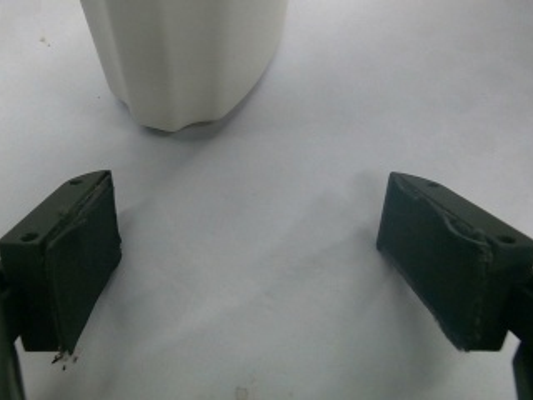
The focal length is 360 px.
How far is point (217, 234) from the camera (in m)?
0.107
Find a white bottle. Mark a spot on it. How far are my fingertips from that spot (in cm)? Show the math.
Where the fingertips would meet: at (242, 184), depth ~ 10.8 cm
White bottle: at (185, 50), depth ~ 9.2 cm
Forward = object depth - fingertip depth = 9.2 - 10.8 = -1.6 cm
Right of the fingertips ~ -1.5 cm
Down from the fingertips ~ -3.3 cm
Total distance = sqrt(forward**2 + right**2 + down**2) = sqrt((-1.6)**2 + (-1.5)**2 + (-3.3)**2) = 4.0 cm
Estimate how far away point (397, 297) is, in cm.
10.0
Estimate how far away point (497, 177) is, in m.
0.117
